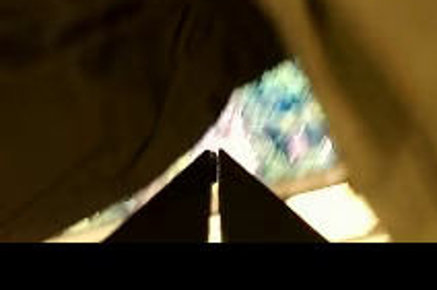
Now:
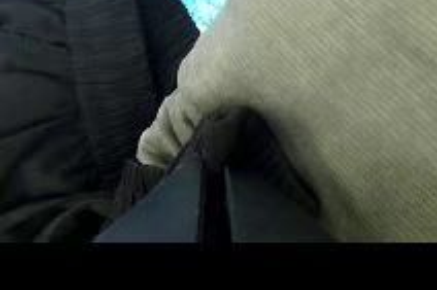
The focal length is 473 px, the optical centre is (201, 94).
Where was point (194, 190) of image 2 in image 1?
on the gripper
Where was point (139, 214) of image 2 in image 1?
on the gripper
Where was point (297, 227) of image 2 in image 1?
on the gripper
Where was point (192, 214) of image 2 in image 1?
on the gripper
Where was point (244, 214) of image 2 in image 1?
on the gripper
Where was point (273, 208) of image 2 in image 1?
on the gripper
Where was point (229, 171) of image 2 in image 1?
on the gripper
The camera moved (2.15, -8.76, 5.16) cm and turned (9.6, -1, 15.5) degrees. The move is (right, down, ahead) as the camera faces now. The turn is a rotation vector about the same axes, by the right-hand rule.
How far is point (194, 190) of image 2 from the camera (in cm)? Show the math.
Match in image 1: it moves with the camera, so can't triangulate
Depth by eye ≈ 13.2 cm
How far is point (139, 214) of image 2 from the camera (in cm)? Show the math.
Match in image 1: it moves with the camera, so can't triangulate
Depth by eye ≈ 11.5 cm
